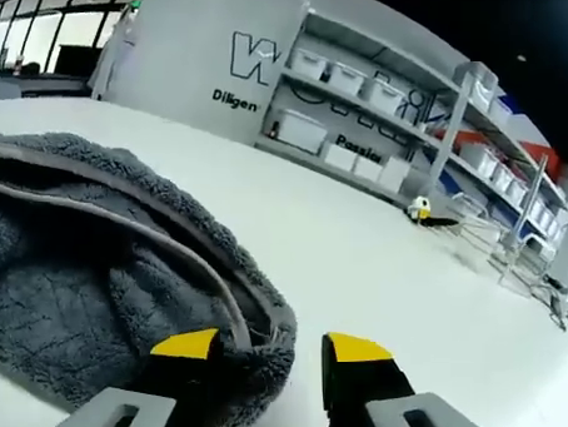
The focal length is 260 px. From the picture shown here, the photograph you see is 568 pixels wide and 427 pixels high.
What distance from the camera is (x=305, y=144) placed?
2.176 metres

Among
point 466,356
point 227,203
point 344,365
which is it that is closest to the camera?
point 344,365

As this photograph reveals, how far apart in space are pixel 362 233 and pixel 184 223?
384 millimetres

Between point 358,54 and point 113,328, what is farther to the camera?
point 358,54

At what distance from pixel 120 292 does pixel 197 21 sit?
2.785m

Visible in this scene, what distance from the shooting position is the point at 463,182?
2.648 m

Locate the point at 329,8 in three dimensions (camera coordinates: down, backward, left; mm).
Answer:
(-2071, -2066, -503)

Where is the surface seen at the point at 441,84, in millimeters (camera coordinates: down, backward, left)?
(-1136, -1858, -1418)

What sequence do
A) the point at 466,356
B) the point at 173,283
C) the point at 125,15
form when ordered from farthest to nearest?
the point at 125,15 > the point at 466,356 > the point at 173,283

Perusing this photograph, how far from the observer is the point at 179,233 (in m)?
0.128

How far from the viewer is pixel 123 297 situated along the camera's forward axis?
10.1 cm

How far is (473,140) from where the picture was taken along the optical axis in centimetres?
247.8

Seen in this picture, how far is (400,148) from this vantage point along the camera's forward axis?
8.344ft

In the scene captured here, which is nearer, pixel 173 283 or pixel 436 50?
pixel 173 283

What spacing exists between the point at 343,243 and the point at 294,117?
1865mm

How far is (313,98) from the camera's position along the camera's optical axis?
7.774 feet

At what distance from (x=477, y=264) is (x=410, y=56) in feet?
6.133

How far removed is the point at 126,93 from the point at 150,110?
0.333 m

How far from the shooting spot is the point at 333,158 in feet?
6.674

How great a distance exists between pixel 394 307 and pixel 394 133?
2.627 m

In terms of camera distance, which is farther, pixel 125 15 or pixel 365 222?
pixel 125 15

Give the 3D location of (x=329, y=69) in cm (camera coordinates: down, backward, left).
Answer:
(-118.5, -194.1, -39.3)

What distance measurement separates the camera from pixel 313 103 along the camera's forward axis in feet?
7.839
